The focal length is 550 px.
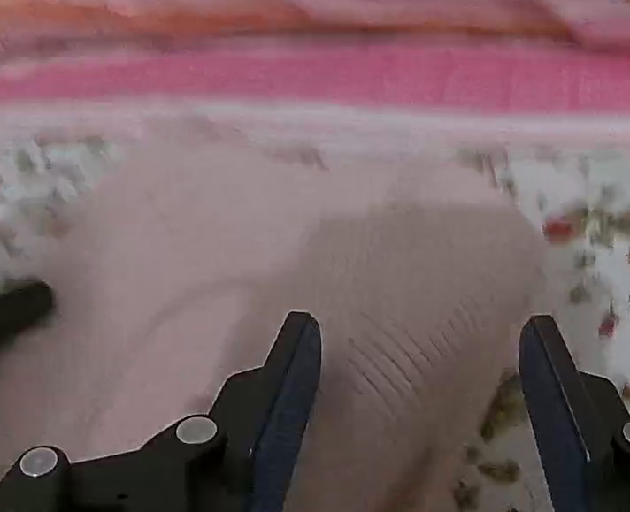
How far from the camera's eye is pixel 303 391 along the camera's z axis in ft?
0.35

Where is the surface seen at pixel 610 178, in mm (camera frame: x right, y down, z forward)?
(148, -37, 245)

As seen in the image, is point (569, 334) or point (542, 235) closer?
point (569, 334)

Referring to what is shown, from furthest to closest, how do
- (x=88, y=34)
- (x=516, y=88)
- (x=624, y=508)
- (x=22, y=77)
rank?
(x=22, y=77)
(x=88, y=34)
(x=516, y=88)
(x=624, y=508)

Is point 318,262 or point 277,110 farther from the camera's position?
point 277,110

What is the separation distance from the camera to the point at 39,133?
432 millimetres

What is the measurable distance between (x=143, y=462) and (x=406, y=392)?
8.2 cm

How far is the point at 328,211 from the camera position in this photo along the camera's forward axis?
0.19 meters

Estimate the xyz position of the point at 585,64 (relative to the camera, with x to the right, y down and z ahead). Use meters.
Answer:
(0.164, -0.116, 0.290)

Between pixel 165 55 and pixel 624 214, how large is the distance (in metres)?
0.39

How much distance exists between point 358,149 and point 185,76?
0.594 ft

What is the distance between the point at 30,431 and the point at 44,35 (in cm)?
46.3

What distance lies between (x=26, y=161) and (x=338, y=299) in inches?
14.05

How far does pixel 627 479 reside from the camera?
0.220 feet

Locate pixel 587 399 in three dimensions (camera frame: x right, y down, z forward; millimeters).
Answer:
(44, 25, 82)

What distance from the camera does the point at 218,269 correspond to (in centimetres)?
18.7

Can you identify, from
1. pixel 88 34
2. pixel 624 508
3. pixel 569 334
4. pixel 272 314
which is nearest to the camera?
pixel 624 508

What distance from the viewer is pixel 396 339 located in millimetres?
148

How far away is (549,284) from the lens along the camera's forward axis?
20.9 cm

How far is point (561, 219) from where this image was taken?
234 millimetres

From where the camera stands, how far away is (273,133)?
0.34 metres

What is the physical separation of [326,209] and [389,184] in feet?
0.08

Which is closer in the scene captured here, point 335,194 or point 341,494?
point 341,494
